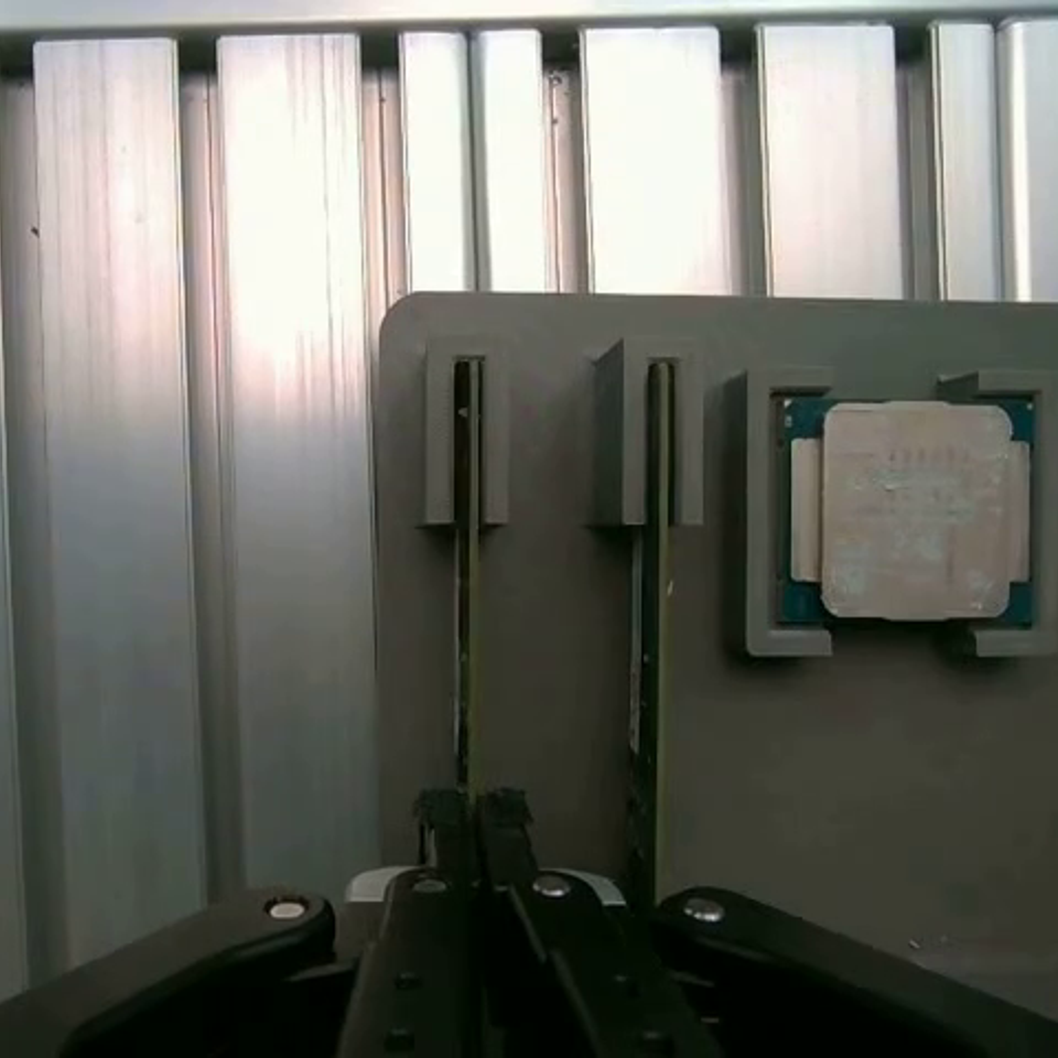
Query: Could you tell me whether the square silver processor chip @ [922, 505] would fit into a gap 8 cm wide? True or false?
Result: true
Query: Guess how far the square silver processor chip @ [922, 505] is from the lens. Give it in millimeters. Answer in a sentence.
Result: The camera is separated from the square silver processor chip @ [922, 505] by 169 mm.
